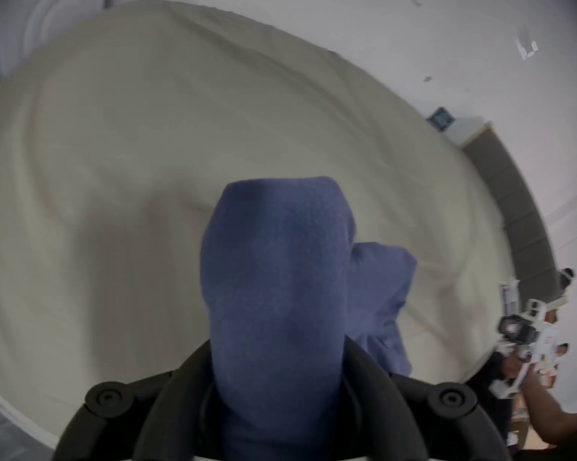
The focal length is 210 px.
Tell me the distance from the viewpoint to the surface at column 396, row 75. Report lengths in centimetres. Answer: 80.0
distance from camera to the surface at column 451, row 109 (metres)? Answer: 0.906
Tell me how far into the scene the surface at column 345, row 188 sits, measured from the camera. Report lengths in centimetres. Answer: 27.6
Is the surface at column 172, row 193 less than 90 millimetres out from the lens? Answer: No
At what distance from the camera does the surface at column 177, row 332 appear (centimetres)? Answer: 13.7
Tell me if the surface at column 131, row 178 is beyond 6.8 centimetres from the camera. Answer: Yes
